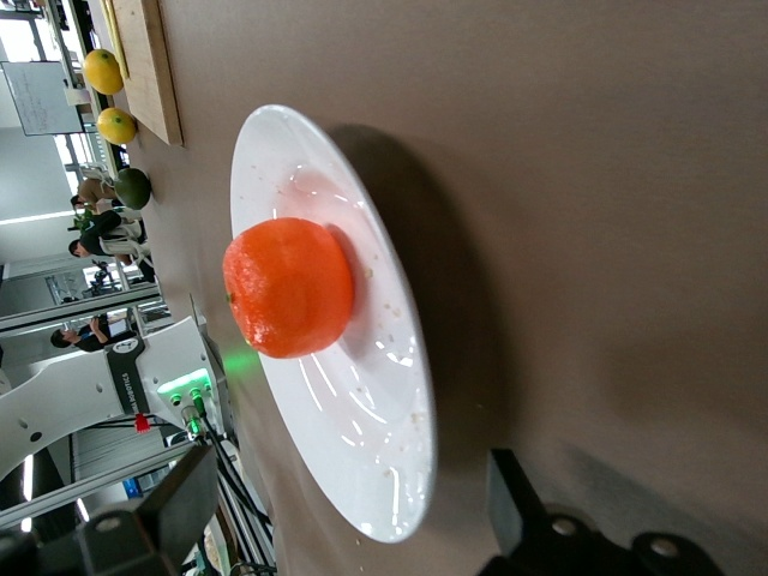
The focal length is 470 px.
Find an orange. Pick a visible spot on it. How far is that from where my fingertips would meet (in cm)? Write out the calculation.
Where the fingertips would meet: pixel (356, 459), depth ~ 16.4 cm
Orange: pixel (286, 269), depth ~ 21.6 cm
Forward = object depth - fingertip depth = 21.6 - 16.4 = 5.2 cm
Right of the fingertips ~ -3.6 cm
Down from the fingertips ~ -6.9 cm
Total distance = sqrt(forward**2 + right**2 + down**2) = sqrt(5.2**2 + (-3.6)**2 + (-6.9)**2) = 9.4 cm
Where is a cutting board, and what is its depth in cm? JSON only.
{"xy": [150, 95], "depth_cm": 58.1}
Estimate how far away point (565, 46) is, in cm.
11.8
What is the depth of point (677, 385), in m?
0.114
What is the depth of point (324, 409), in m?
0.297
